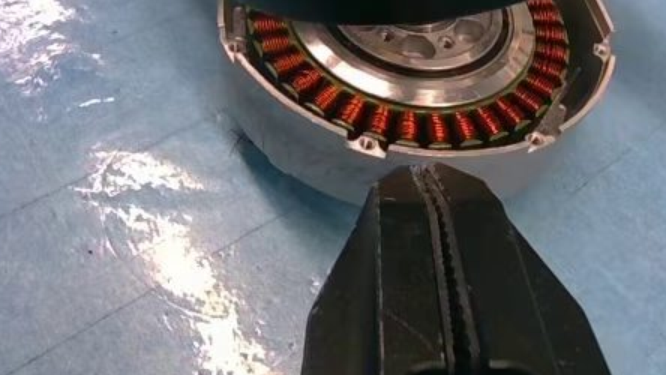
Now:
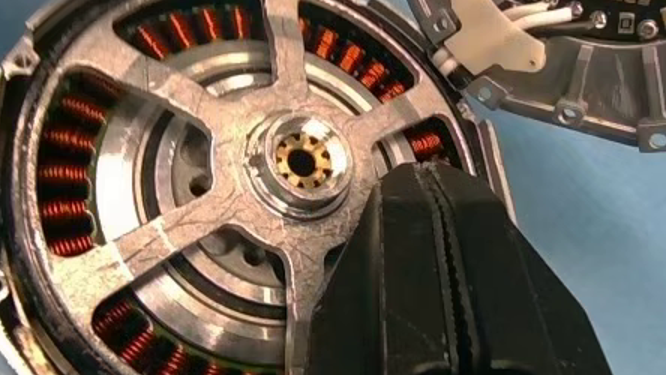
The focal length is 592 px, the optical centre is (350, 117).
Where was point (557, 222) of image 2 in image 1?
[647, 66]
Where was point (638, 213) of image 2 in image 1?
out of view
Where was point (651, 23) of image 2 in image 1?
out of view
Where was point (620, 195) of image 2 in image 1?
out of view
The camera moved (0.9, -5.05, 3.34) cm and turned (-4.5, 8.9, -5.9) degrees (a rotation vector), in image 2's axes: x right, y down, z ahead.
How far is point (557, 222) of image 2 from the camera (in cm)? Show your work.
Same point in image 1: (647, 66)
Lens distortion: small
With the camera's turn undone = (647, 66) rotated by (4.5, -8.9, 5.9) degrees = (547, 48)
Shift in y = 48 - 222 = -174 px
Pixels from centre = 48 - 117 = -69 px
Depth = (focal length · move down - pixels from centre · move ahead) / shift = (592 · (-5.05) - (-69) · 3.34) / (-174) = (-2989.6 - (-230.46)) / (-174) = -2759.14 / (-174) = 15.9 cm
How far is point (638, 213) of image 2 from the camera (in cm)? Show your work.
Same point in image 1: out of view, so can't triangulate
Estimated depth ≈ 16.9 cm
